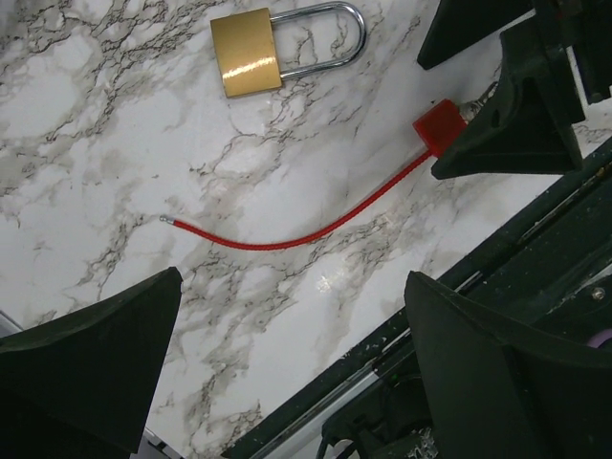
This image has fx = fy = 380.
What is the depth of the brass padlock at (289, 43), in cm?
28.6
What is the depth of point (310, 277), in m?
0.342
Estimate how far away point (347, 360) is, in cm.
36.7
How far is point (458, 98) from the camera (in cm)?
29.3
